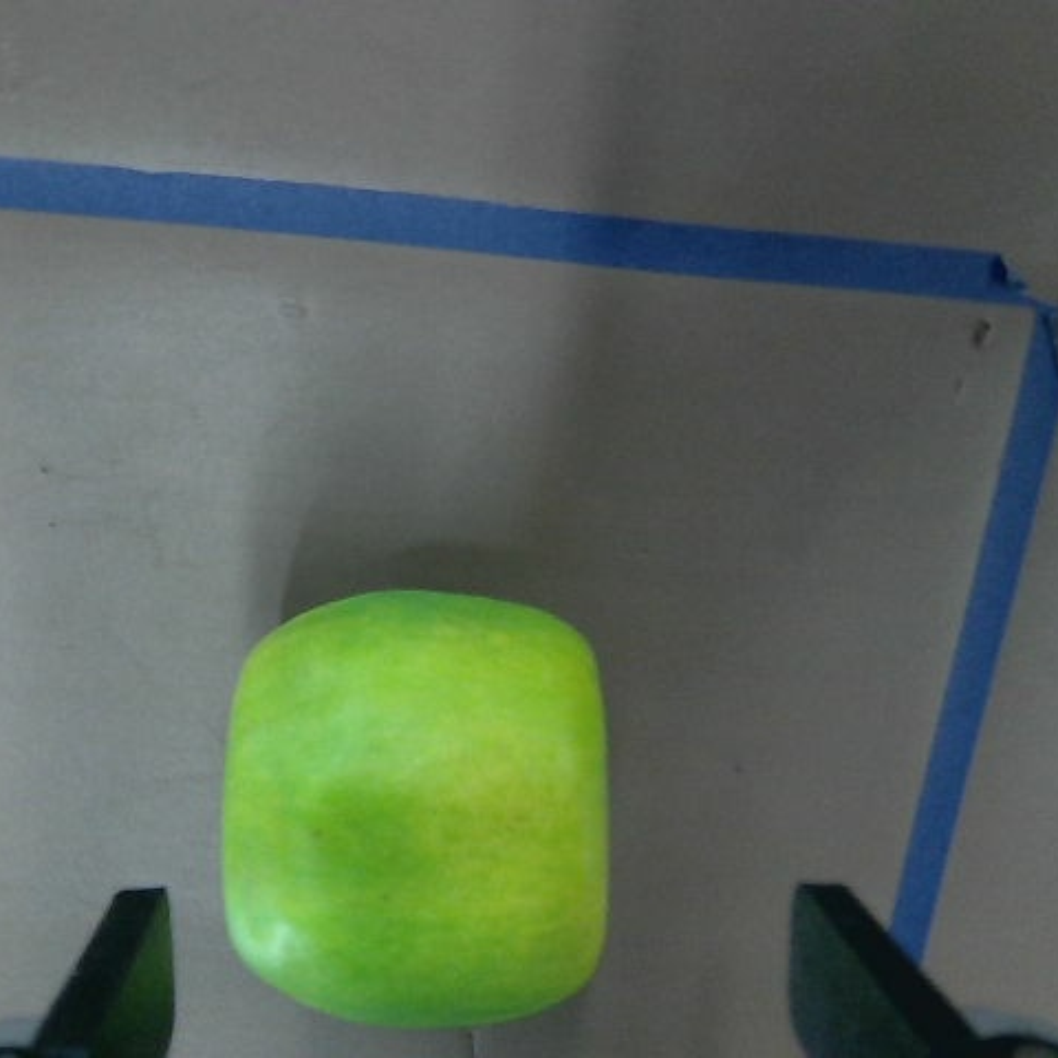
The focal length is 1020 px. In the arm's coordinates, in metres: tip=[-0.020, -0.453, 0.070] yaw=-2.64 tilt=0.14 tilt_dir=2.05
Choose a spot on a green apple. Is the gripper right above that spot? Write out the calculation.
Green apple: pixel (413, 843)
Spot straight below the gripper: (485, 899)
Gap right in the image ~ -0.011 m
Gap up in the image ~ 0.009 m
Image right, in the arm's axes = (cos(yaw), sin(yaw)) = (cos(-2.64), sin(-2.64)) = (-0.877, -0.481)
Image up, in the arm's axes = (-sin(yaw), cos(yaw)) = (0.481, -0.877)
Move = gap right * image right + gap up * image up = -0.011 * (-0.877, -0.481) + 0.009 * (0.481, -0.877) = (0.014, -0.003) m
Goal = tip + move = (-0.020, -0.453) + (0.014, -0.003) = (-0.006, -0.456) m
Length of the move = sqrt(0.014**2 + (-0.003)**2) = 0.014 m
Lined up (within 0.02 m)? 0.014 < 0.02, so yes
